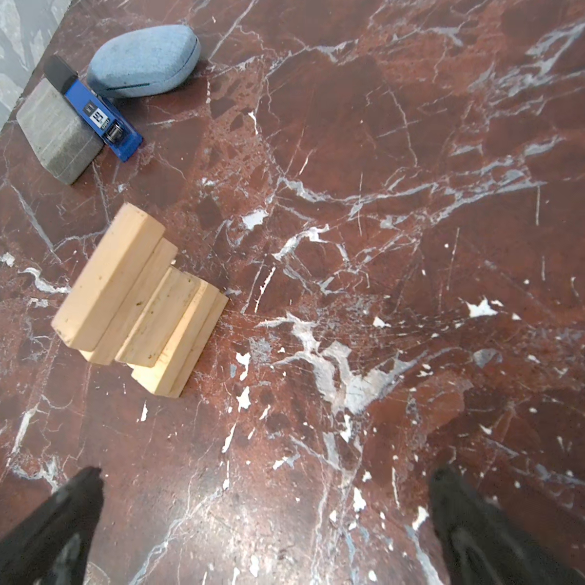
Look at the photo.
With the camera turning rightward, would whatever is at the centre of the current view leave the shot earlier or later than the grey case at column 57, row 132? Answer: later
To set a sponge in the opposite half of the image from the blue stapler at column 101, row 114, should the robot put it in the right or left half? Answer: right
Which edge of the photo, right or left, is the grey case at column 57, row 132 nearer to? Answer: left
